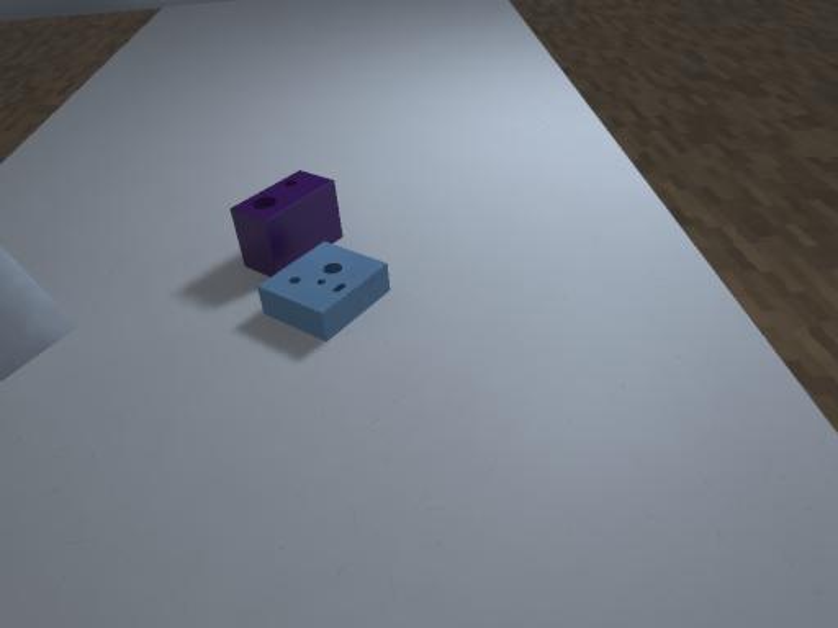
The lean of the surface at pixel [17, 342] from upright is 39 deg.
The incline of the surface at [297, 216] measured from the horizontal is 90 deg.
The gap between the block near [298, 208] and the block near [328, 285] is 23 mm.
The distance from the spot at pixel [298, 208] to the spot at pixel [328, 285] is 88 mm.
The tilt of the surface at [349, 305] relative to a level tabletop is 89 deg.
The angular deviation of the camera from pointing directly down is 53 deg.
